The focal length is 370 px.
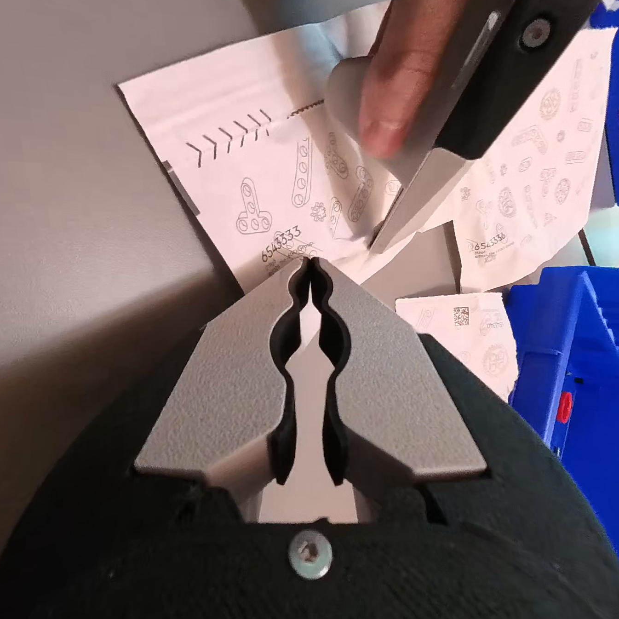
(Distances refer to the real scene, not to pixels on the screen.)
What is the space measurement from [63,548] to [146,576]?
1.6 cm

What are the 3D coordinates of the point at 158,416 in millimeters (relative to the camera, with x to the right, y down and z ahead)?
(-30, 21, 74)

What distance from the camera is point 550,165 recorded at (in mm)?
256

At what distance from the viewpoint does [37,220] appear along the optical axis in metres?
0.094

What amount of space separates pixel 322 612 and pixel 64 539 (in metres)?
0.039

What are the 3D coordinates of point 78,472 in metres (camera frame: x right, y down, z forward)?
(-0.039, 0.027, 0.064)

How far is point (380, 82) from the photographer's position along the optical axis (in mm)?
114

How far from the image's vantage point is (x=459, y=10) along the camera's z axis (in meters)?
0.099

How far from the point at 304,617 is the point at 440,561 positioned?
19 mm

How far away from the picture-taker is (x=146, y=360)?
0.116 metres

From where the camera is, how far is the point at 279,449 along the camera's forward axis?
0.241 ft

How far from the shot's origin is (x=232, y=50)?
120mm

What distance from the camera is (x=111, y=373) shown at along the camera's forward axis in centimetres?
11.0

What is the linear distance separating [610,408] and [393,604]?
52.2 cm

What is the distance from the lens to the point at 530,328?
262 mm

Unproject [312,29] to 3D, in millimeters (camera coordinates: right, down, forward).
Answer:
(1, -111, 141)

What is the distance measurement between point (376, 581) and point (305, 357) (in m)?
0.114
